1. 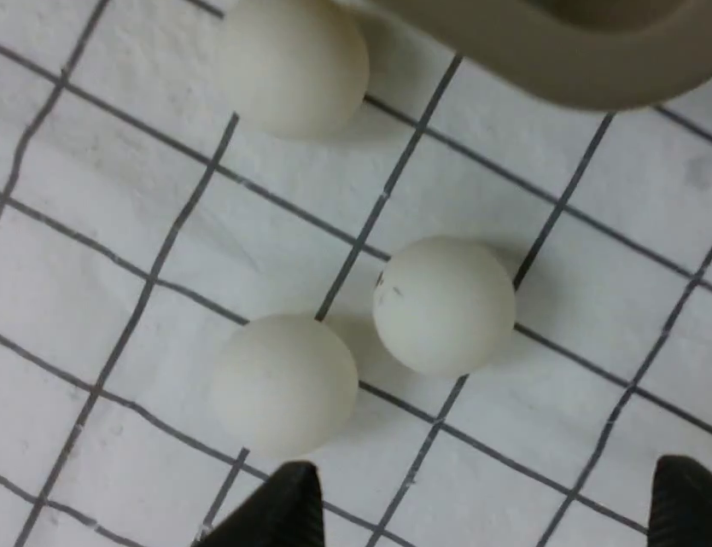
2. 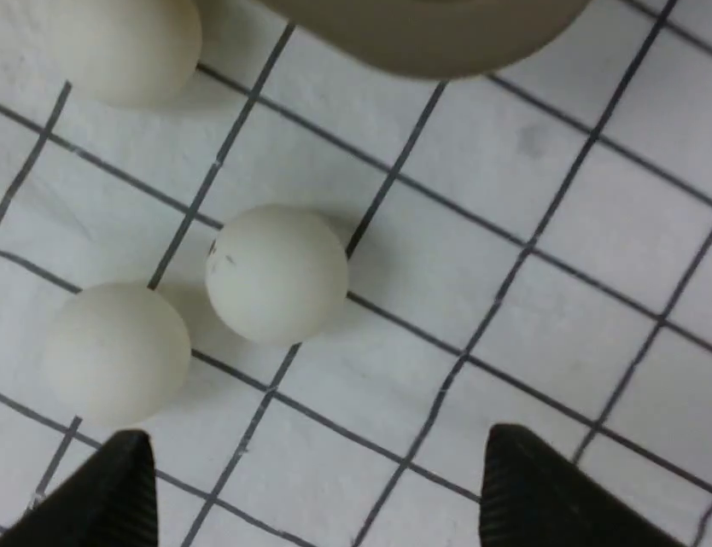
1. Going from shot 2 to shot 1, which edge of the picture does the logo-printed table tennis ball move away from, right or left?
Left.
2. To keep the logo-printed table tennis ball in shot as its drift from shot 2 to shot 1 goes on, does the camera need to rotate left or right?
Right.
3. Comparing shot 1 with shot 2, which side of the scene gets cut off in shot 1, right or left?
Right.
